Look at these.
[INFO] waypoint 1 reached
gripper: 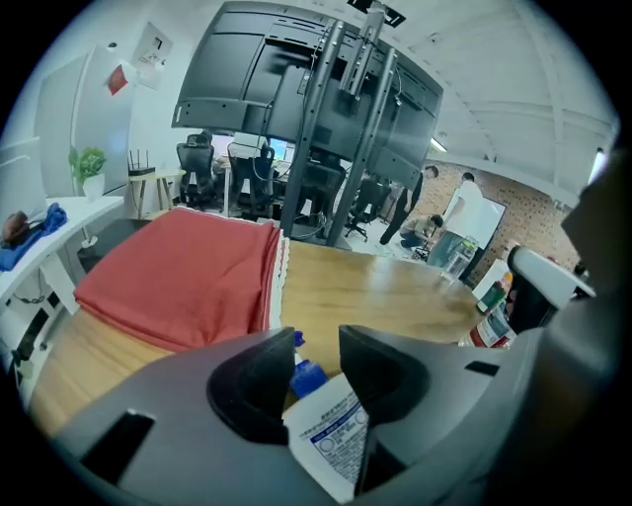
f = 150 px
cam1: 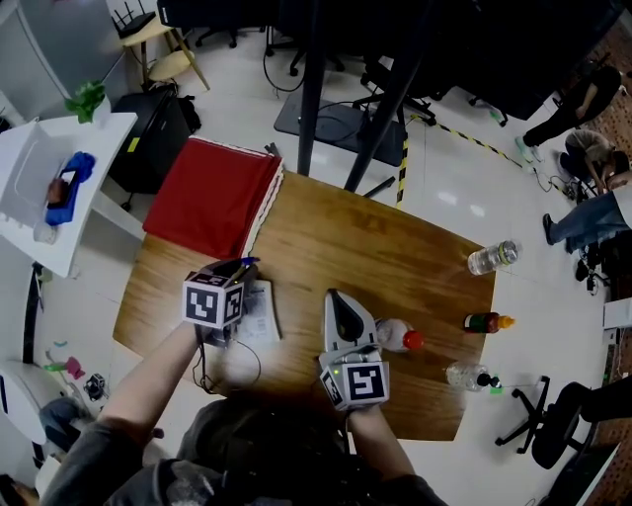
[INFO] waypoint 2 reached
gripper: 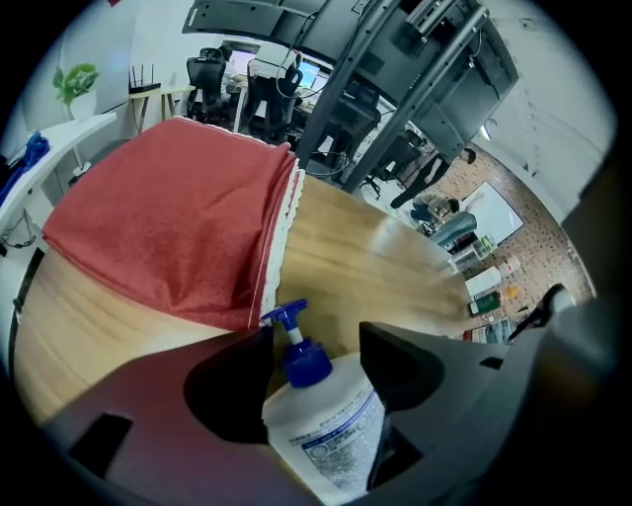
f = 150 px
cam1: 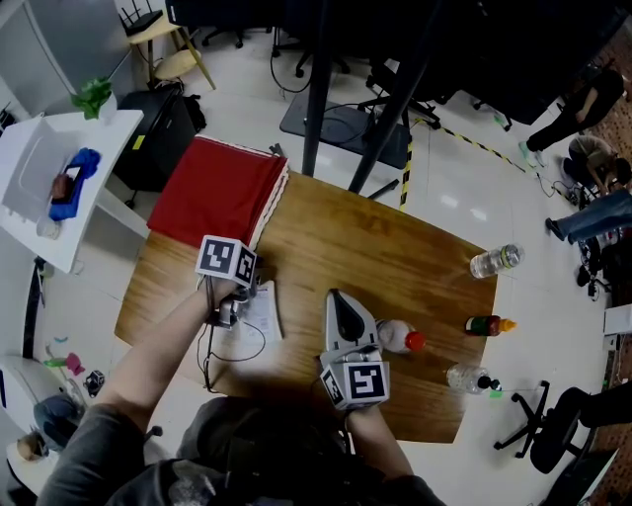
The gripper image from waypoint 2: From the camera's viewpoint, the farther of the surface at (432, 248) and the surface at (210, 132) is the surface at (432, 248).
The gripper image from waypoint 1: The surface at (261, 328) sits 14.8 cm from the camera.
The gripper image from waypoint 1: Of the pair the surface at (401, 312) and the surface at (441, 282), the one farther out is the surface at (441, 282).
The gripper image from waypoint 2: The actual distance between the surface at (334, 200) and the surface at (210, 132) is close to 26.6 cm.
